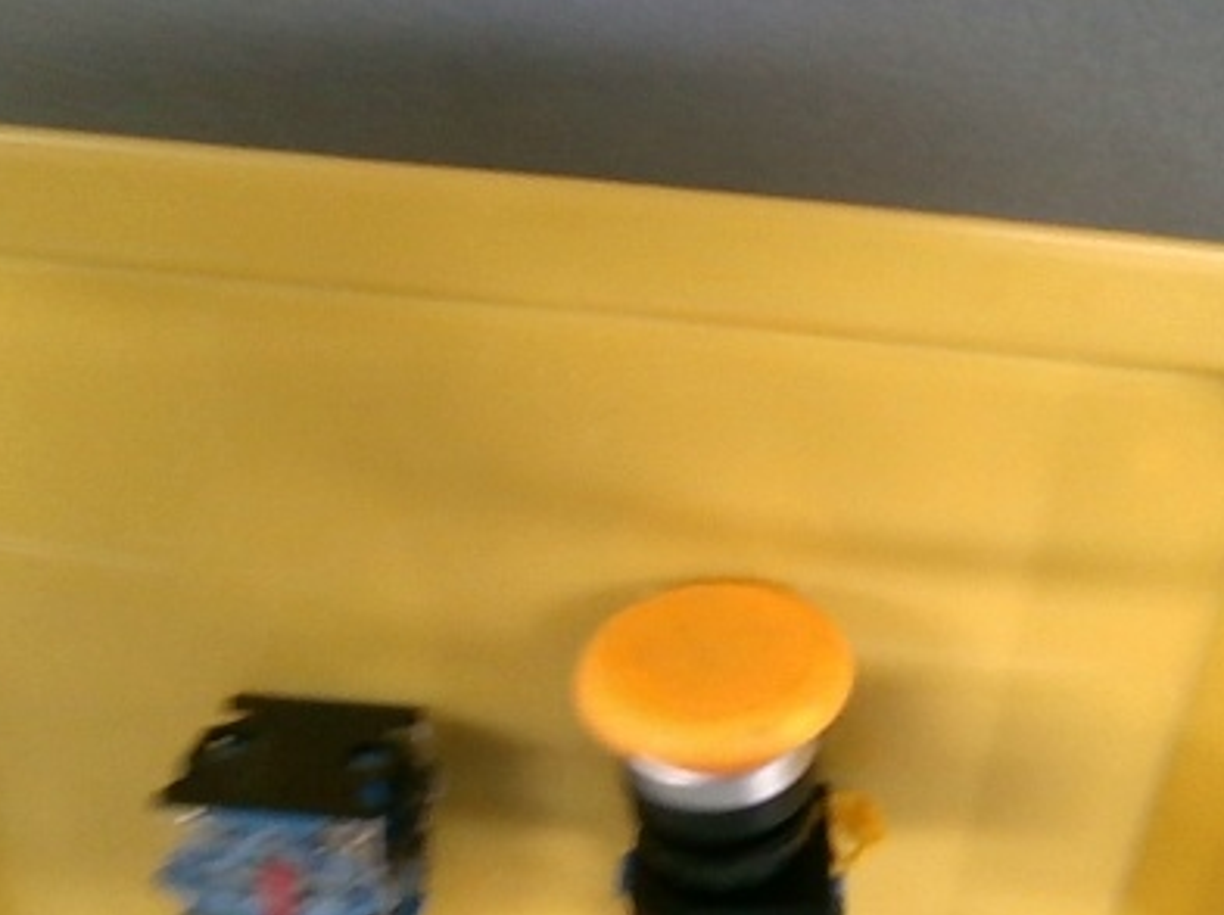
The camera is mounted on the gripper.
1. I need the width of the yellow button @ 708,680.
3.9cm
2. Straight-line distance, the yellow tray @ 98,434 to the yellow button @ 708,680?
10.0cm
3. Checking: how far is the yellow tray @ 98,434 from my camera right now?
18.2cm
